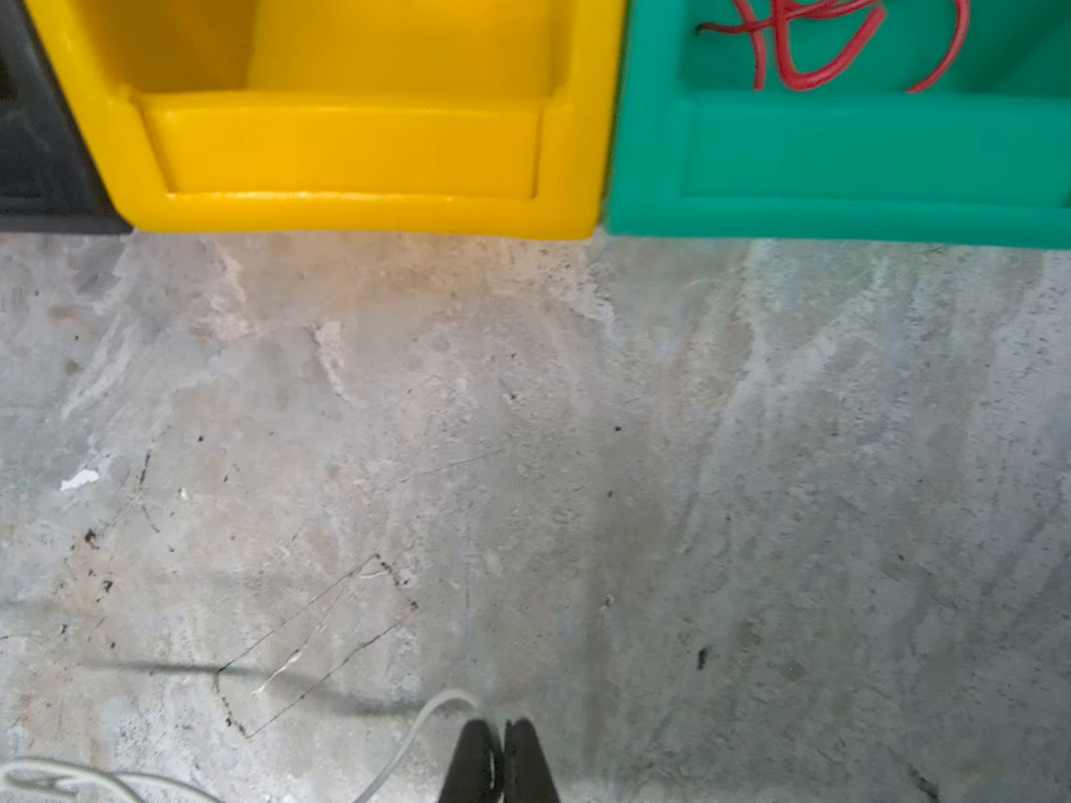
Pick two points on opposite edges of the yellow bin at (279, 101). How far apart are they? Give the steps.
Physical size ≈ 11.9 cm
Edges: (70, 105), (612, 105)
Apparent size = 612 - 70 = 542 px
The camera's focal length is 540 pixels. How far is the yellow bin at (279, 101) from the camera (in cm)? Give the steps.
Distance from the camera = focal length × physical size / apparent size = 540 × 11.9 / 542 = 11.9 cm
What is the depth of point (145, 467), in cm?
15.6
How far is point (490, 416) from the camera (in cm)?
15.4
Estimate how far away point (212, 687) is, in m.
0.144
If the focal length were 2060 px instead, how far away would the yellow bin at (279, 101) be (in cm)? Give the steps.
Distance from the camera = focal length × physical size / apparent size = 2060 × 11.9 / 542 = 45.2 cm
